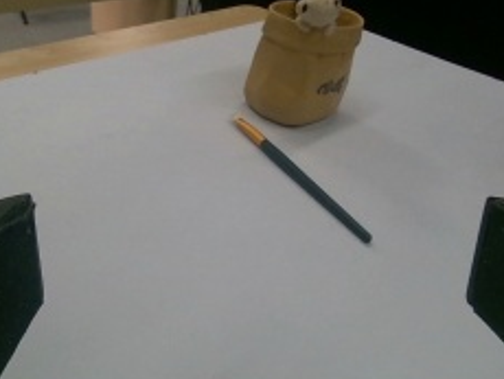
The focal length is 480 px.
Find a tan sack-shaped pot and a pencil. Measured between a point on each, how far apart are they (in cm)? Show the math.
Tan sack-shaped pot: at (301, 62), depth ≈ 34.1 cm
Pencil: at (248, 130), depth ≈ 35.0 cm
Offset in the image plane ≈ 6.0 cm
Depth offset = 35.0 − 34.1 = 0.9 cm
Distance = √(offset in the image plane² + depth offset²) = √(6.0² + 0.9²) = 6.1 cm
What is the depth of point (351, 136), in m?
0.37
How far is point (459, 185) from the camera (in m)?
0.33
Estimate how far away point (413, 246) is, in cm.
27.5
